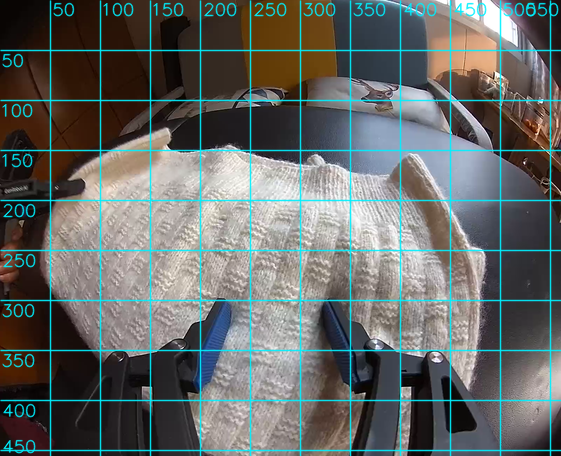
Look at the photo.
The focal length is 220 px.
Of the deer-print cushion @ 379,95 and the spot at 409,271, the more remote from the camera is the deer-print cushion @ 379,95.
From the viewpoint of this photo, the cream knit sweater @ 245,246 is 0.14 m away.
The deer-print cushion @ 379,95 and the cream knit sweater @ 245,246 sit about 0.69 m from each other.
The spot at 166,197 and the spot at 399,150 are 0.29 m apart.
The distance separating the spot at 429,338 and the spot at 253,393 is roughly 0.10 m.
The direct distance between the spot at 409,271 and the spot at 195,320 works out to 0.13 m.
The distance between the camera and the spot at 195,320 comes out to 0.12 m.
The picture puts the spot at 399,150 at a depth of 0.25 m.
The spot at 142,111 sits 1.09 m from the camera.
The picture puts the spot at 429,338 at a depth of 0.09 m.
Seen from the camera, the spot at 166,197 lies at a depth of 0.18 m.
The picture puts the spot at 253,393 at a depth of 0.09 m.
